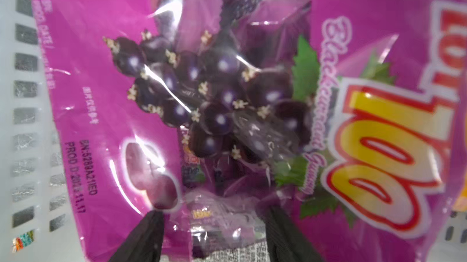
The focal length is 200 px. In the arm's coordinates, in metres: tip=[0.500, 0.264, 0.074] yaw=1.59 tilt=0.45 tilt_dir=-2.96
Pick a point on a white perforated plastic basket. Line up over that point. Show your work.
White perforated plastic basket: at (3, 188)
Spot straight below the gripper: (215, 225)
Gap right in the image ≈ -0.084 m
Gap up in the image ≈ 0.023 m
Image right, in the arm's axes = (cos(yaw), sin(yaw)) = (cos(1.59), sin(1.59)) = (-0.019, 1.000)
Image up, in the arm's axes = (-sin(yaw), cos(yaw)) = (-1.000, -0.019)
Move = gap right × image right + gap up × image up = -0.084 × (-0.019, 1.000) + 0.023 × (-1.000, -0.019) = (-0.021, -0.084) m
Target = tip + move = (0.500, 0.264) + (-0.021, -0.084) = (0.479, 0.180) m
Length of the move = √((-0.021)² + (-0.084)²) = 0.087 m
Lined up already (within 0.02 m)? 0.087 ≥ 0.02, so no
